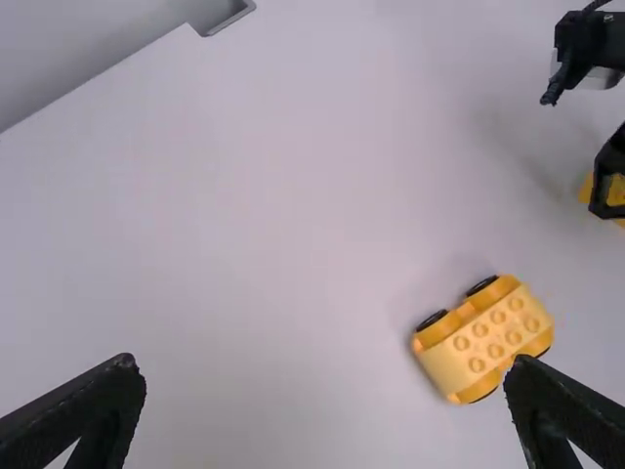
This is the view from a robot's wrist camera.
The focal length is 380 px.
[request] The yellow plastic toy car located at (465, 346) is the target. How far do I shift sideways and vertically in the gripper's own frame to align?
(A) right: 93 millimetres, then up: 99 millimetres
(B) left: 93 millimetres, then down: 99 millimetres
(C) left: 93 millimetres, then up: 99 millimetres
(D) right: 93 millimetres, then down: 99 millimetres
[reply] (D) right: 93 millimetres, then down: 99 millimetres
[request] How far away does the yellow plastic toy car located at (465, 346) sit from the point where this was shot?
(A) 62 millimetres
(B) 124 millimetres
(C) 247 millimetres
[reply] (C) 247 millimetres
